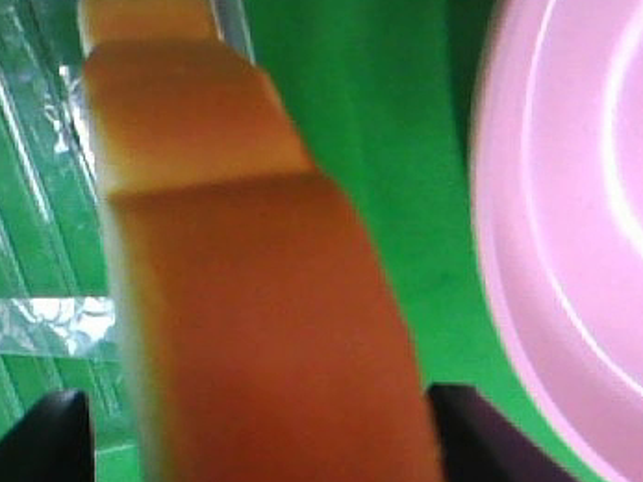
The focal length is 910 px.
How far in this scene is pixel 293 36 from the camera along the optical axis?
0.179m

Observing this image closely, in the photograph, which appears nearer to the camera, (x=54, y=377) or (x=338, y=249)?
(x=338, y=249)

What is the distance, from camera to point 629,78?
18.3 cm

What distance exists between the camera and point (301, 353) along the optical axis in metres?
0.065

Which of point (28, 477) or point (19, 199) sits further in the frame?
point (19, 199)

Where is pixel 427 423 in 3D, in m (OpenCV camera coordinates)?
(0.008, 0.013, 0.068)

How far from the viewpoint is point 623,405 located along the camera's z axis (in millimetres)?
207

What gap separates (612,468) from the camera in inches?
7.82

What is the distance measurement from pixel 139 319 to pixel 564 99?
131mm

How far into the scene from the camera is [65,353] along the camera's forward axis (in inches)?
8.06

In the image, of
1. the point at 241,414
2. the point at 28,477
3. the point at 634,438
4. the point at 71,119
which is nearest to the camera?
the point at 241,414

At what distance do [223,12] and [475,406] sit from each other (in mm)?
97

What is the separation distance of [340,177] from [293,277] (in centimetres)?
12.7

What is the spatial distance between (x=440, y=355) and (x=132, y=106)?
5.61 inches

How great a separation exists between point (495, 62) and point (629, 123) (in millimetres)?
46

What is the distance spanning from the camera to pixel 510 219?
182 millimetres

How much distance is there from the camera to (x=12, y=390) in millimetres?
208

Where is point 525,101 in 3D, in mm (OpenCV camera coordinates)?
(38, -26, 176)

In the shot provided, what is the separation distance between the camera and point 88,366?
0.679 feet

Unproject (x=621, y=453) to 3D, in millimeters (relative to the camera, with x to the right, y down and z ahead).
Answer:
(63, 45, 202)

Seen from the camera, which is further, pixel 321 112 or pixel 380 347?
pixel 321 112

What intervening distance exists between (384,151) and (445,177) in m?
0.015

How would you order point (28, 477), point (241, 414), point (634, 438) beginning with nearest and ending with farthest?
point (241, 414) < point (28, 477) < point (634, 438)
